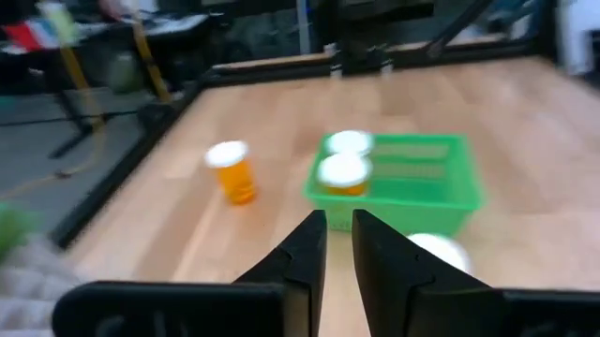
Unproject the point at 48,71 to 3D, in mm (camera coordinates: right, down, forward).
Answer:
(-1902, -749, 2246)

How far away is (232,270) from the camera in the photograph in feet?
0.957

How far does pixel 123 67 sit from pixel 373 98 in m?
3.398

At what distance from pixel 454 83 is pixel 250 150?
0.396 metres

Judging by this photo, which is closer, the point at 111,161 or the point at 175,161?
the point at 175,161

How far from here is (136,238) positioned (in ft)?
1.124

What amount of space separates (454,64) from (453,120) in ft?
0.816

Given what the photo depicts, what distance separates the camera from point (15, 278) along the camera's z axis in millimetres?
165

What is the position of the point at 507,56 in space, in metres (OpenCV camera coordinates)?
(0.423, -0.238, 0.620)

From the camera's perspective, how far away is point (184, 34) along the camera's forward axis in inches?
67.60

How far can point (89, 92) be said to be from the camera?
3.432 meters

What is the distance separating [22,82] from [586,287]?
4681mm

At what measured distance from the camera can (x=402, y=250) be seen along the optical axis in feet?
0.238

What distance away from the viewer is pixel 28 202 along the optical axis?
187.5cm

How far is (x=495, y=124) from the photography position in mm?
436

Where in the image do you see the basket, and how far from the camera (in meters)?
(398,209), 0.263 meters

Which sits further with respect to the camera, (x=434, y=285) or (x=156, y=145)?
(x=156, y=145)

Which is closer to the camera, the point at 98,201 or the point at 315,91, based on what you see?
the point at 98,201
